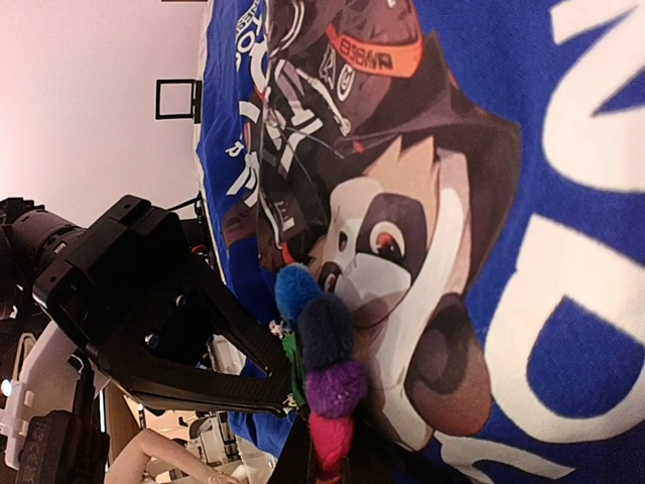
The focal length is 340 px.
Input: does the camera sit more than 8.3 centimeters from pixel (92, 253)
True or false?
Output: true
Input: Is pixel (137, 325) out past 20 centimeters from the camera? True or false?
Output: false
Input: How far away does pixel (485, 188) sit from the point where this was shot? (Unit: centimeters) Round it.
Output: 5
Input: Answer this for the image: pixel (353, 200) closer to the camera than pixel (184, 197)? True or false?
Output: true
